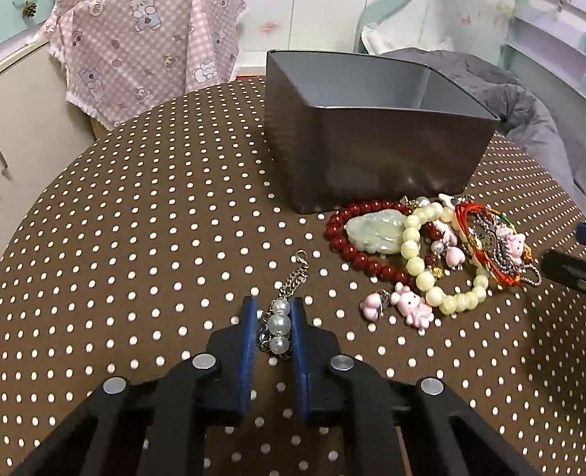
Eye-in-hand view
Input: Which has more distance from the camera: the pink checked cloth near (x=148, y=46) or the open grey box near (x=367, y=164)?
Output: The pink checked cloth
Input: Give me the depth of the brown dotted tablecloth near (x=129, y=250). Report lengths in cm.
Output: 14.0 centimetres
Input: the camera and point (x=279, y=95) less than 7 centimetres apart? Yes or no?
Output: No
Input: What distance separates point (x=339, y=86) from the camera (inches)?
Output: 8.1 inches
